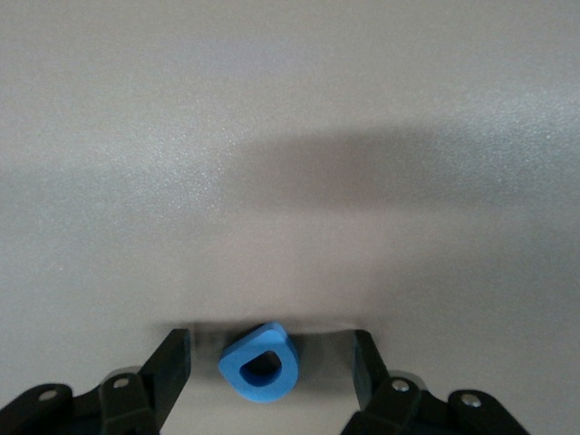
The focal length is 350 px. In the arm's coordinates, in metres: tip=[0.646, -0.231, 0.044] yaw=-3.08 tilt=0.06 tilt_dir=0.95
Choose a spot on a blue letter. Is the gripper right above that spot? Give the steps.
Blue letter: pixel (262, 363)
Going straight down, the gripper lands at: (271, 350)
Error right in the image ~ -0.004 m
Error up in the image ~ -0.006 m
Image right, in the arm's axes = (cos(yaw), sin(yaw)) = (cos(-3.08), sin(-3.08)) = (-0.998, -0.062)
Image up, in the arm's axes = (-sin(yaw), cos(yaw)) = (0.062, -0.998)
Move = error right * image right + error up * image up = -0.004 * (-0.998, -0.062) + (-0.006) * (0.062, -0.998) = (0.004, 0.006) m
New position = tip + move = (0.646, -0.231) + (0.004, 0.006) = (0.650, -0.225) m
Length of the move = sqrt(0.004**2 + 0.006**2) = 0.007 m
Lined up (within 0.02 m)? 0.007 < 0.02, so yes
